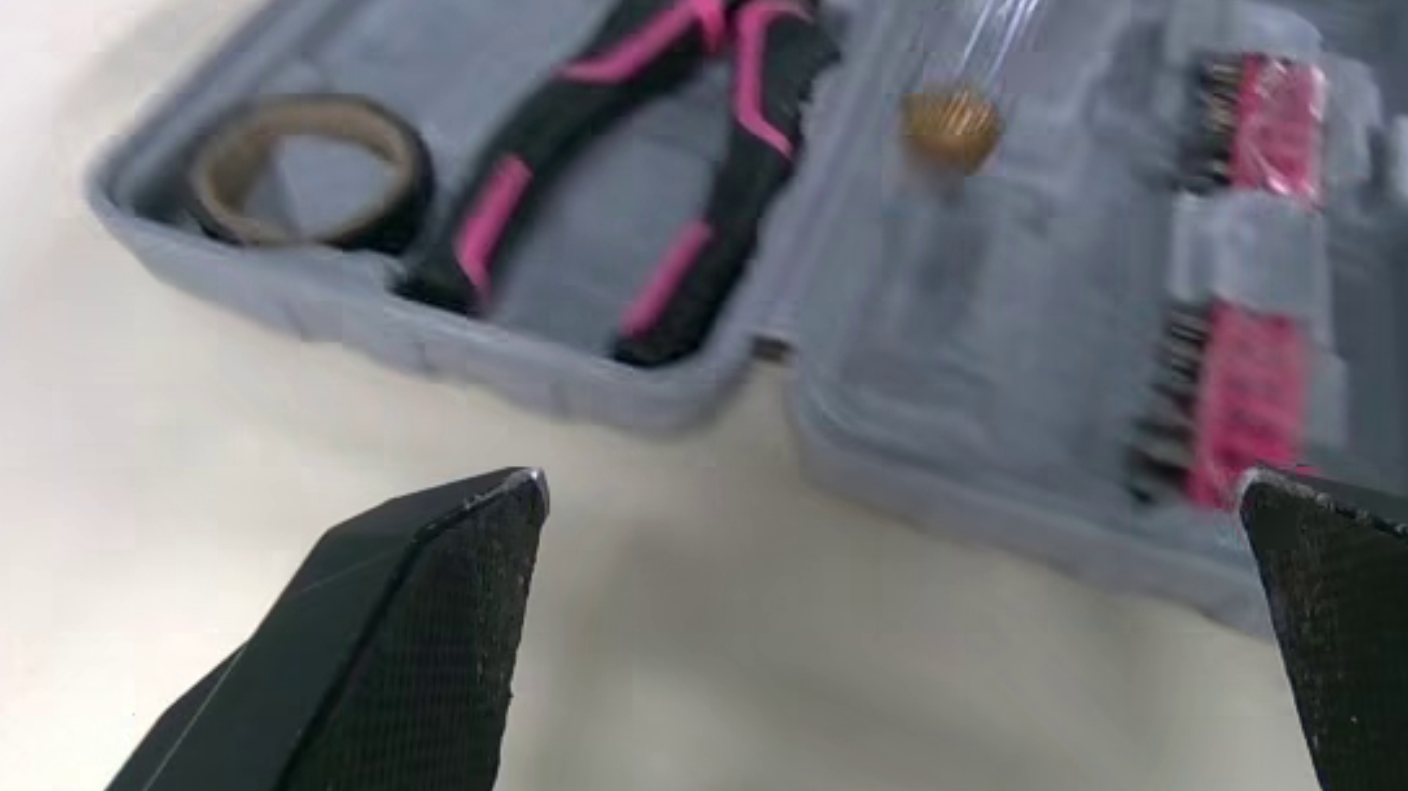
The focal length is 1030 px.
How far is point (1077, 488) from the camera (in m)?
0.174
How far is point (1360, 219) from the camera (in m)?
0.213
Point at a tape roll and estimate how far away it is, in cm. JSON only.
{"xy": [237, 154], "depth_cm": 18.9}
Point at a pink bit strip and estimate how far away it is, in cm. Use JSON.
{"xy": [646, 309], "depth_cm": 17.5}
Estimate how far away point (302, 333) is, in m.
0.178
